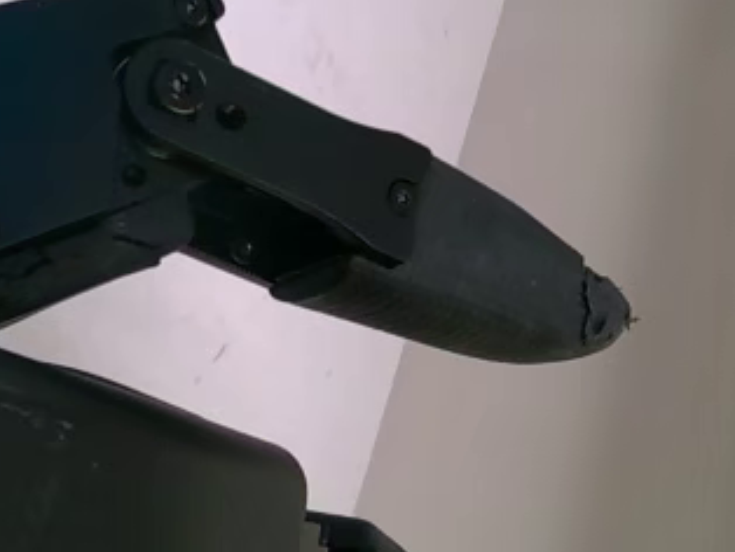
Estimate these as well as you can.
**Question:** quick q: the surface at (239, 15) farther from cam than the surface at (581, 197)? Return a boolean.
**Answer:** False

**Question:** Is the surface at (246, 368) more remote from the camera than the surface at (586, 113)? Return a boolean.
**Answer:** False

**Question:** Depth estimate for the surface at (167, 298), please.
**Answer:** 14.7 inches.

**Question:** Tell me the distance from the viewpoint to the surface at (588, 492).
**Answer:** 23.3 inches.

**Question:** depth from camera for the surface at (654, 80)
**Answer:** 26.1 inches.

